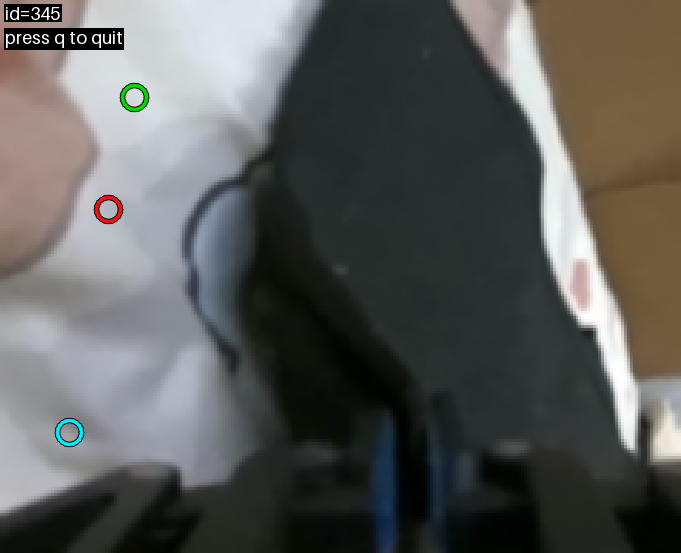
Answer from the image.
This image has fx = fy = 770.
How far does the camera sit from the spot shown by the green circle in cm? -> 18.8 cm
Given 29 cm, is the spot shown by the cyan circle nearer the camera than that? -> yes
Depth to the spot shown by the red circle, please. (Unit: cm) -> 16.8 cm
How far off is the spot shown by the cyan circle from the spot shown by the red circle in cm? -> 5.1 cm
